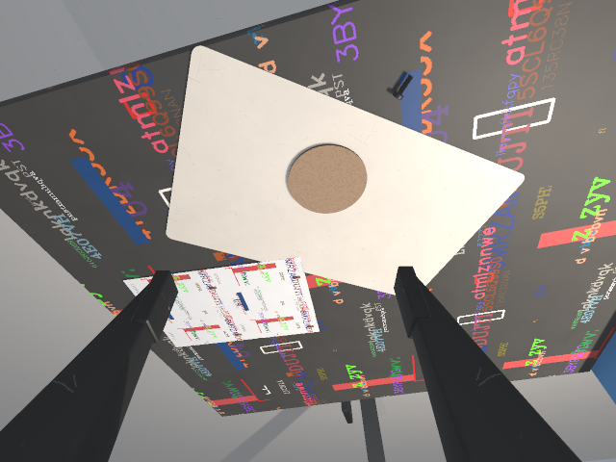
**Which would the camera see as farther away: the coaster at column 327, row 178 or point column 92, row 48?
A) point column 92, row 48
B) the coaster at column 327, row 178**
A

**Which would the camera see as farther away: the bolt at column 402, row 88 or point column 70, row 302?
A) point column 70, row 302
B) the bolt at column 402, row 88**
A

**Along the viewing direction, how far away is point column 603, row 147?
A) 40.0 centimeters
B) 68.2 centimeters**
A

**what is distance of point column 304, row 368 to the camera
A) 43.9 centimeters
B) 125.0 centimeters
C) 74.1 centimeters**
C

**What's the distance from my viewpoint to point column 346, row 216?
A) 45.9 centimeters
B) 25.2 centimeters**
A

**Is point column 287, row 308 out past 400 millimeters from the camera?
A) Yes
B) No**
A

